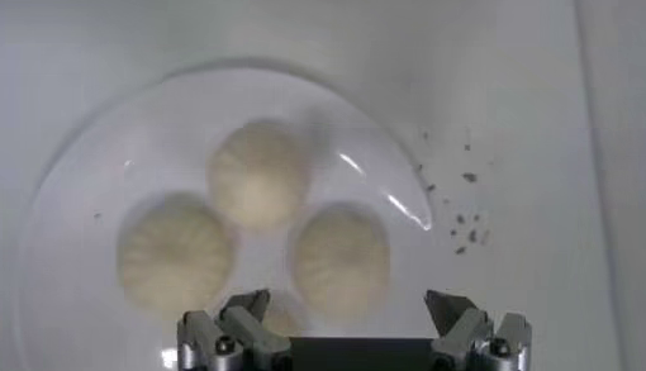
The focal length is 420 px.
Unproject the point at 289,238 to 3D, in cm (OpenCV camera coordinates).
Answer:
(-2.7, 4.3, 33.1)

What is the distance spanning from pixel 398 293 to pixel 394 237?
46mm

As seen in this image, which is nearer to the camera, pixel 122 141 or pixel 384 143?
pixel 122 141

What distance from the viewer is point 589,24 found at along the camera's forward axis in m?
0.41

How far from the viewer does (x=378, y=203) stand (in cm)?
34.6

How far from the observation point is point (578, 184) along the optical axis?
388 mm

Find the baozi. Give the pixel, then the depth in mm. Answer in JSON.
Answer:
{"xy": [259, 175], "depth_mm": 332}

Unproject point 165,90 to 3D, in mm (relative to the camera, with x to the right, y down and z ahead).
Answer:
(-119, -72, 317)

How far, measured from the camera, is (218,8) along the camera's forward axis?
0.35 meters

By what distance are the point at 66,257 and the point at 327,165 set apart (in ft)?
0.67

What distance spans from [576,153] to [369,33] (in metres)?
0.23

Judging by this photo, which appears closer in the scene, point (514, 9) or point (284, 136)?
point (284, 136)

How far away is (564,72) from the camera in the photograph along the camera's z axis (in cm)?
40.1

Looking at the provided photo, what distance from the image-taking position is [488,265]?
361 millimetres

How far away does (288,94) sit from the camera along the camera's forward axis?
337 millimetres

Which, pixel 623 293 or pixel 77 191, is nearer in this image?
pixel 77 191

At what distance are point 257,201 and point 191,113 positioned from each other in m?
0.09

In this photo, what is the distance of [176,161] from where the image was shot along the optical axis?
1.053ft
